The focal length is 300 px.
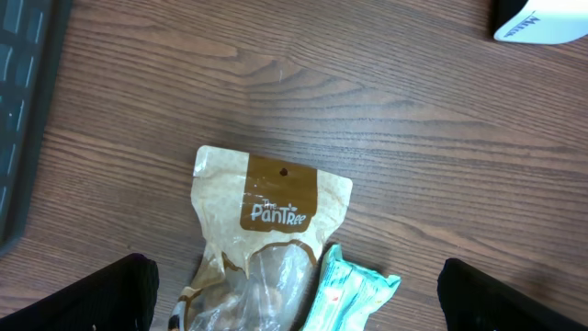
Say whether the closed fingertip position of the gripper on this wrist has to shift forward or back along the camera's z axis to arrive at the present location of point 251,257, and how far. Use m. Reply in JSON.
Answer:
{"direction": "forward", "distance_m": 0.161}

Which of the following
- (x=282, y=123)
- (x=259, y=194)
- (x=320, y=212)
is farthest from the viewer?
(x=282, y=123)

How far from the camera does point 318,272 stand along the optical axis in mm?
294

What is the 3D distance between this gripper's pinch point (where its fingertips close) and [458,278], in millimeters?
49

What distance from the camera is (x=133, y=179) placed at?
0.293 m

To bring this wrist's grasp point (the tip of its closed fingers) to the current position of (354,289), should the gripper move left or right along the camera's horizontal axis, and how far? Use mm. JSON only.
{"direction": "right", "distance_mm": 56}

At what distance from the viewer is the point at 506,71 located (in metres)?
0.311

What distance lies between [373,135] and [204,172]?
17.0 centimetres

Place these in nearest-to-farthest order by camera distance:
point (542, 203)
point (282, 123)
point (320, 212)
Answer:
point (320, 212) → point (282, 123) → point (542, 203)

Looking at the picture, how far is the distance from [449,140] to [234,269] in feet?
0.822

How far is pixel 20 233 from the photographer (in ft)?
0.945

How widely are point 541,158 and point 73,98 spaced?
1.588 feet

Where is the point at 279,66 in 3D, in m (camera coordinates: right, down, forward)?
(-0.015, -0.099, 0.297)

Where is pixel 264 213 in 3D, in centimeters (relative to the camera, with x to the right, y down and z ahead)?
(-2.6, 3.9, 24.8)

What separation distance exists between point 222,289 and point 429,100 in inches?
10.81

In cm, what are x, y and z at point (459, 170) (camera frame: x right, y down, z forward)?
(17.3, 0.4, 31.3)

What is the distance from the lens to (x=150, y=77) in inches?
11.42

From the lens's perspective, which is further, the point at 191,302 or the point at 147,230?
the point at 147,230

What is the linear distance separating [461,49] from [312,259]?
10.38 inches

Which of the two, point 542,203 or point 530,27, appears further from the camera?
point 542,203

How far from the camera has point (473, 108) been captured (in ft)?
1.020

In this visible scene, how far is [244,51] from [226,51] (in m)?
0.018

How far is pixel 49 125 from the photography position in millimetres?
286

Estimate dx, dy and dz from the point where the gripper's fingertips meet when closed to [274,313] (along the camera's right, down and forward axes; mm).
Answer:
(-19, 104, 184)

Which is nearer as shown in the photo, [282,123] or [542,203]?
[282,123]

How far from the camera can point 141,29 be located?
28.8cm

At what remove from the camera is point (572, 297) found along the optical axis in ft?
1.071
